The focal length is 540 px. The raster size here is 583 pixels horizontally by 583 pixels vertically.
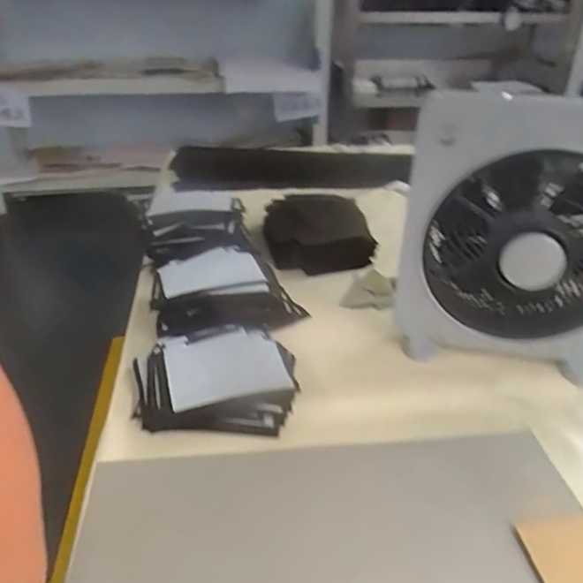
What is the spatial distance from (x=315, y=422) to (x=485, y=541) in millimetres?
242

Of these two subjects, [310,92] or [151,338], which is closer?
[151,338]

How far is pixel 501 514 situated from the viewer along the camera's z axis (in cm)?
57.2

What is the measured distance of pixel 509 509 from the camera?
1.882 feet

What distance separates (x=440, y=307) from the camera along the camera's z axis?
2.614 ft

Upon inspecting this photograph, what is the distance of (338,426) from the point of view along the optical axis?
709 mm

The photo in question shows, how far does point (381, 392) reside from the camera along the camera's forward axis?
29.48 inches

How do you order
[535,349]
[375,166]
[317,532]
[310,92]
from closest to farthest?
[317,532] < [535,349] < [375,166] < [310,92]

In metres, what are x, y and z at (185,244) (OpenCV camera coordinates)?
(-0.193, -0.086, 0.971)

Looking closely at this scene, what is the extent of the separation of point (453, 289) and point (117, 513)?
51.8 centimetres

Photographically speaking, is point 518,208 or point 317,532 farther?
point 518,208

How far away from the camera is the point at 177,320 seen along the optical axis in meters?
0.809

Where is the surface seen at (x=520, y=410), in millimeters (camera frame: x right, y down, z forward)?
(303, 157, 707)

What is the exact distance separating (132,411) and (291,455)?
211 millimetres

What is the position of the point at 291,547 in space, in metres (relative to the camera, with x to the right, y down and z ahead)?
(0.000, 0.276, 0.577)

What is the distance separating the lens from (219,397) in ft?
2.264

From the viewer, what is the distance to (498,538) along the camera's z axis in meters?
0.557

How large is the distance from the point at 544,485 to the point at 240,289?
485 mm

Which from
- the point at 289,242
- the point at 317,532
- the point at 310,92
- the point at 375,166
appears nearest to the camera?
the point at 317,532

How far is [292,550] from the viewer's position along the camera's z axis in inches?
22.59

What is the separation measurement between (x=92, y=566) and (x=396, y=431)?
0.386 meters

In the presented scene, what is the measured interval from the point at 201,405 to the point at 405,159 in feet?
3.170

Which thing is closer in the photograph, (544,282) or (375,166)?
(544,282)
